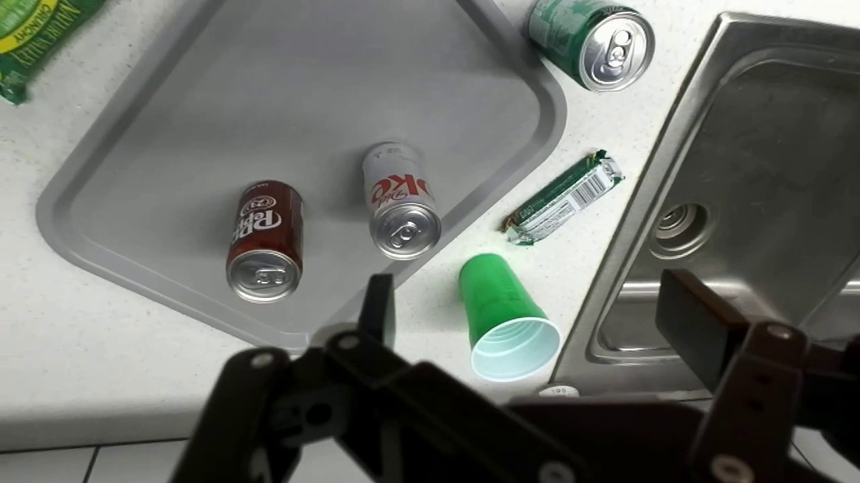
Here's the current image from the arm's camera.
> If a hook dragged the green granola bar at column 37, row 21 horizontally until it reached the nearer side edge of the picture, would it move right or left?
left
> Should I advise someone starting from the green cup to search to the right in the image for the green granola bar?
no
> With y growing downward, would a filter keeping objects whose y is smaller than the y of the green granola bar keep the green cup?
no
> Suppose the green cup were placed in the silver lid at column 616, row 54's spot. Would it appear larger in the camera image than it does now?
yes
